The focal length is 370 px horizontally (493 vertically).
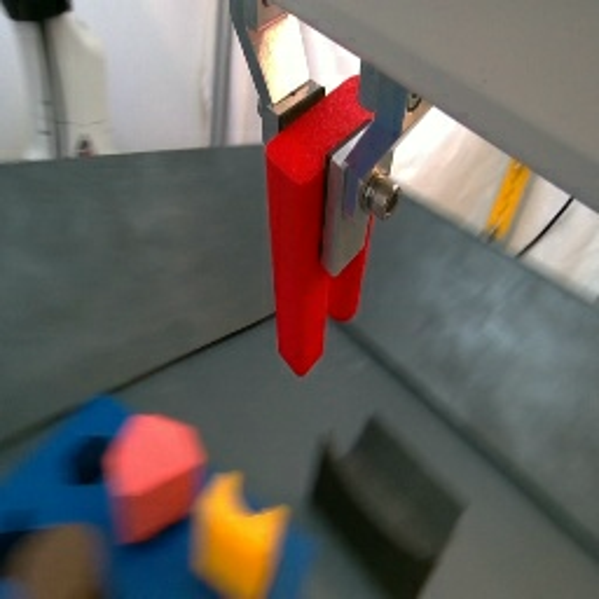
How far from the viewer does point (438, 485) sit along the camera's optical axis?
1.243 feet

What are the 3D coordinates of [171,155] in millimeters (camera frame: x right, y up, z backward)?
(-165, 150, -499)

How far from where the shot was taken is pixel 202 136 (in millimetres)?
1100

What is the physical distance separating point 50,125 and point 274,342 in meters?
0.408

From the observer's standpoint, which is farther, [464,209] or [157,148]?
[157,148]

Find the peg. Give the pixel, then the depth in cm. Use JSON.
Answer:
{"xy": [307, 235], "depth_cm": 13.3}

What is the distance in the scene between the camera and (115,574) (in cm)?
25.2

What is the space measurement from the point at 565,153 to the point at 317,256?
0.298 ft

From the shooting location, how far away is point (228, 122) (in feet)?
3.417

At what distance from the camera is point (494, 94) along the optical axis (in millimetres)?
64

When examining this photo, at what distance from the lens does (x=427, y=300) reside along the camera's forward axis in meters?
0.553

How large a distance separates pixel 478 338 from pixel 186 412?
398 millimetres

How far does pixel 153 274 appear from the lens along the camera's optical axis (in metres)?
0.461

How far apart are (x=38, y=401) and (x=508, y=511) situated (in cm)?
52.2

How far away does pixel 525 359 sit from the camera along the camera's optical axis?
1.576ft

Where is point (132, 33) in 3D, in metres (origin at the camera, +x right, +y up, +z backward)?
(-0.391, 0.491, -0.885)

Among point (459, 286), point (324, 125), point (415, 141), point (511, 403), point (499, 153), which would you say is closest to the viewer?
point (324, 125)

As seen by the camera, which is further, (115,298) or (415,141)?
(415,141)
